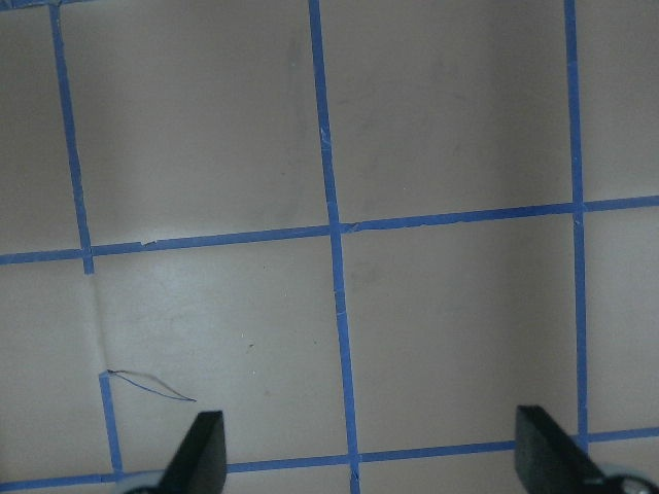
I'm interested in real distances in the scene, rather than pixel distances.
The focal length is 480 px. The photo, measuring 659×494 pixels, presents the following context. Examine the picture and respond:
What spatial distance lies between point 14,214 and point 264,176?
24.9cm

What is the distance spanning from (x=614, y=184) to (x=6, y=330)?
2.048ft

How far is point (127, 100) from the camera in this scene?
1.502 feet

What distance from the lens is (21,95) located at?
0.46 m

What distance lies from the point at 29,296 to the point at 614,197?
590mm

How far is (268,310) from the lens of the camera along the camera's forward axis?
1.583ft

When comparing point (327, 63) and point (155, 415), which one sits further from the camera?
point (155, 415)

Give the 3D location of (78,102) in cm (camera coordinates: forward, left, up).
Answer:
(45.8, 24.2, 13.9)

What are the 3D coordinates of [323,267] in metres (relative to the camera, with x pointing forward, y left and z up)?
(0.477, 0.008, -0.020)

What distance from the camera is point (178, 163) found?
0.47m

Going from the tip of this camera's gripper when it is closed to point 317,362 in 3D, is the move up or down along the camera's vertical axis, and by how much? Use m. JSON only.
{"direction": "down", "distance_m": 0.061}

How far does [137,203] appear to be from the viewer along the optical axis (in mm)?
470

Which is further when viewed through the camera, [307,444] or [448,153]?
[307,444]

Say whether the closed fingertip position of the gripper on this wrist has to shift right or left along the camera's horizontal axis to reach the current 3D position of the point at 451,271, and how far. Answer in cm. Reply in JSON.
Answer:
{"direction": "right", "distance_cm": 10.8}

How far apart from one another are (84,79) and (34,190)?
0.391 feet

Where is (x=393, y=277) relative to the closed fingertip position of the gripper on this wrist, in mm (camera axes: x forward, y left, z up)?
(319, -50, 27)

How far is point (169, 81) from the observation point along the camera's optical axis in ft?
1.50

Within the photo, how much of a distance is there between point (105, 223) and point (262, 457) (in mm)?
287

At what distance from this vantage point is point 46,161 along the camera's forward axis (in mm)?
464

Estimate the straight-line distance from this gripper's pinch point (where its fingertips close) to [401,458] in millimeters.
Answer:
384

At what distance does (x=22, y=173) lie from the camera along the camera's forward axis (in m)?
0.47

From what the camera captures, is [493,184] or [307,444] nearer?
[493,184]

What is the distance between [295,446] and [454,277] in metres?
0.24

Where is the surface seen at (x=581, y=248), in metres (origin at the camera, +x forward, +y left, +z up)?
(0.475, -0.248, -0.001)

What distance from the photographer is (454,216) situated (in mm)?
472
